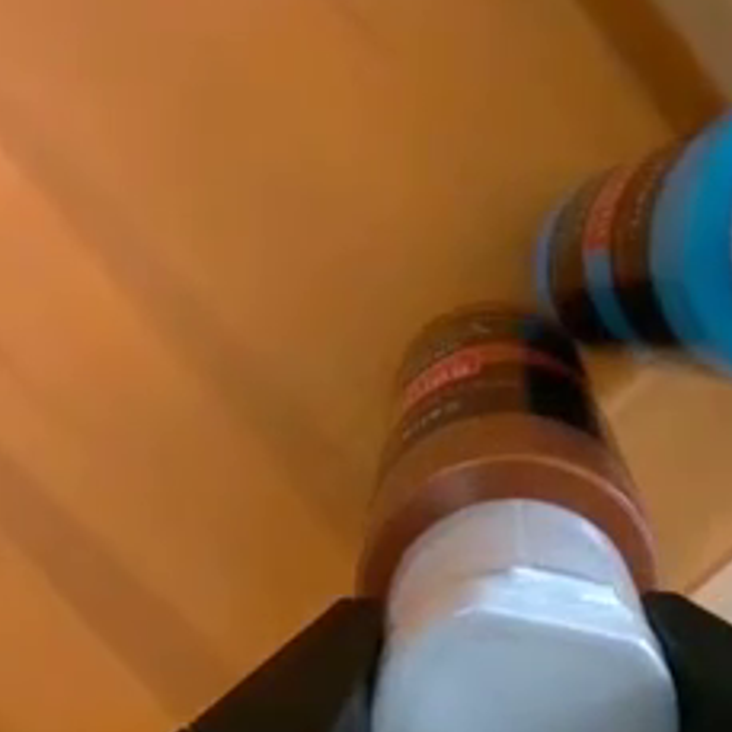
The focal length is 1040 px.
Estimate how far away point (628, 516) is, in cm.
11.5
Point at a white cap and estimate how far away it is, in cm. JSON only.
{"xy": [525, 711], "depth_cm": 8.9}
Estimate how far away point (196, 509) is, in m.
0.180
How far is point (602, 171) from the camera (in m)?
0.170
